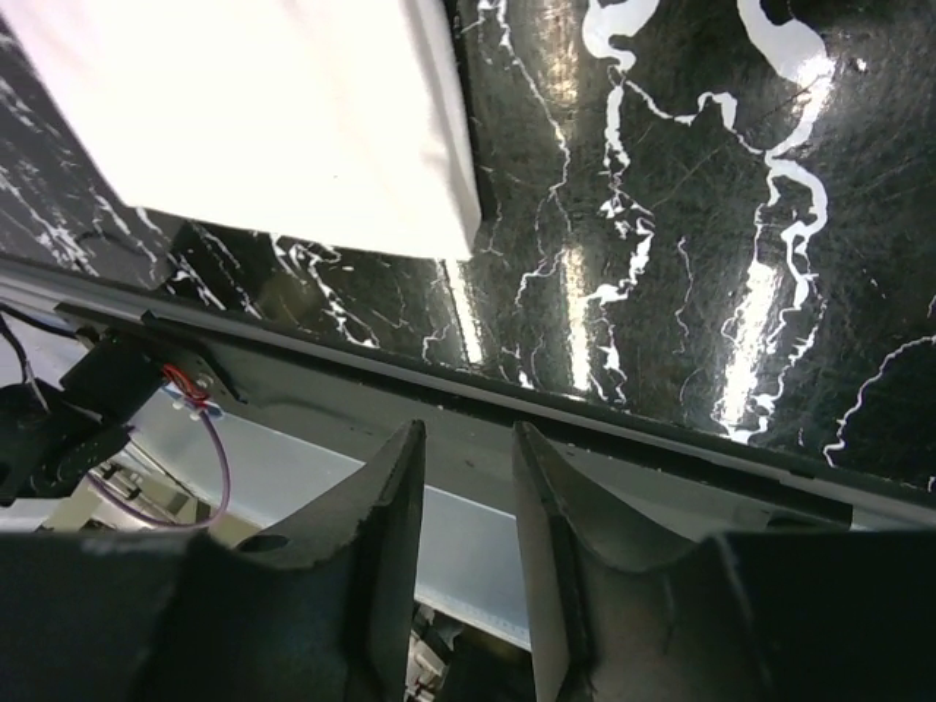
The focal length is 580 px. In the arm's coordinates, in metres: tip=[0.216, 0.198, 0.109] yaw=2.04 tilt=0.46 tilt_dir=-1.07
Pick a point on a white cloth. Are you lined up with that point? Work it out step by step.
White cloth: at (294, 117)
Going straight down, the gripper lands at: (592, 217)
Error right in the picture ~ -0.104 m
Error up in the picture ~ 0.027 m
Picture right, in the arm's axes = (cos(yaw), sin(yaw)) = (cos(2.04), sin(2.04)) = (-0.452, 0.892)
Picture up, in the arm's axes = (-sin(yaw), cos(yaw)) = (-0.892, -0.452)
Move = error right * picture right + error up * picture up = -0.104 * (-0.452, 0.892) + 0.027 * (-0.892, -0.452) = (0.023, -0.105) m
Target = tip + move = (0.216, 0.198) + (0.023, -0.105) = (0.239, 0.093) m
Length of the move = sqrt(0.023**2 + (-0.105)**2) = 0.107 m
Lined up (within 0.02 m)? 0.107 >= 0.02, so no
